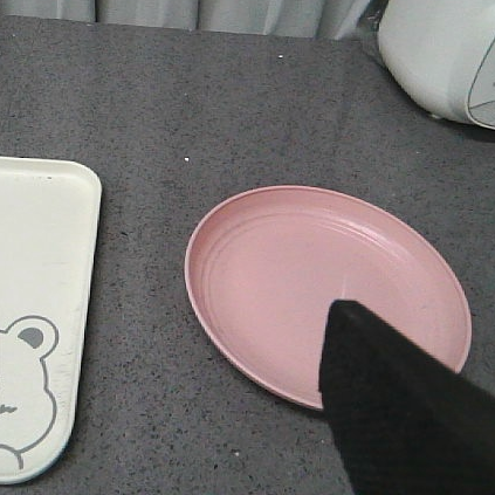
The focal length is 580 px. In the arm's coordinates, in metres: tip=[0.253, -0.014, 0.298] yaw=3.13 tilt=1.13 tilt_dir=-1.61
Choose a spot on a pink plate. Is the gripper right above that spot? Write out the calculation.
Pink plate: pixel (276, 252)
Going straight down, the gripper lands: below the image
Gap right in the image ≈ 0.109 m
Gap up in the image ≈ 0.219 m
Image right, in the arm's axes = (cos(yaw), sin(yaw)) = (cos(3.13), sin(3.13)) = (-1.000, 0.012)
Image up, in the arm's axes = (-sin(yaw), cos(yaw)) = (-0.012, -1.000)
Move = gap right * image right + gap up * image up = 0.109 * (-1.000, 0.012) + 0.219 * (-0.012, -1.000) = (-0.112, -0.218) m
Target = tip + move = (0.253, -0.014) + (-0.112, -0.218) = (0.141, -0.232) m
Distance to move = sqrt((-0.112)^2 + (-0.218)^2) = 0.245 m
Lined up (within 0.02 m)? 0.245 >= 0.02, so no
